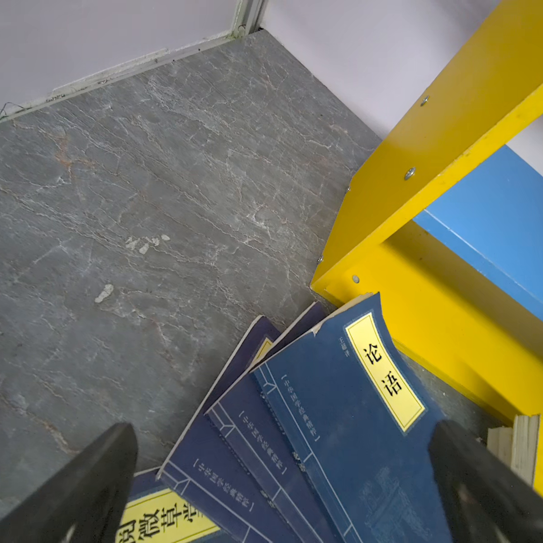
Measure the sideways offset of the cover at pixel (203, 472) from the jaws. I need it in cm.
4.5 centimetres left
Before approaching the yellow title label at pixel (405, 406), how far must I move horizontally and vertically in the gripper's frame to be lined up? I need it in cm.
11.2 centimetres right, 12.6 centimetres down
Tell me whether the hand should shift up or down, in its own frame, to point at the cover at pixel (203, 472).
down
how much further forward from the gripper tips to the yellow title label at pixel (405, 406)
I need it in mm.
119 millimetres
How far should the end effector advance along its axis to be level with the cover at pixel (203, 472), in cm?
5.9 centimetres
